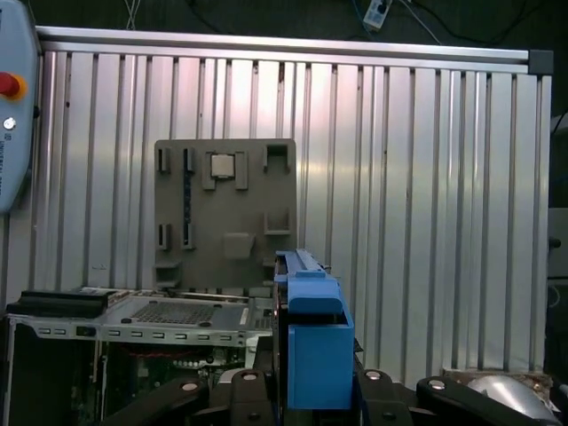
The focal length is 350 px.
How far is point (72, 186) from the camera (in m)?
0.520
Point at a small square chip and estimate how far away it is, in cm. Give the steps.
Location: (222, 167)
Opposite edges: (222, 154), (222, 177)
Size in the image = 177 − 154 = 23 px
Real size ≈ 3.3 cm
Distance = focal length × real size / size in the image = 350 × 3.3 / 23 = 50.2 cm
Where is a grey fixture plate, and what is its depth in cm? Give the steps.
Location: (225, 213)
Opposite edges: (225, 139), (225, 294)
Size in the image = 294 − 139 = 155 px
Real size ≈ 22.7 cm
Distance = focal length × real size / size in the image = 350 × 22.7 / 155 = 51.3 cm
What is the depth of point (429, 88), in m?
0.535
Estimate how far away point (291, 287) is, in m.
0.124
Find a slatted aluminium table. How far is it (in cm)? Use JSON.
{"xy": [427, 177], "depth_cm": 53.3}
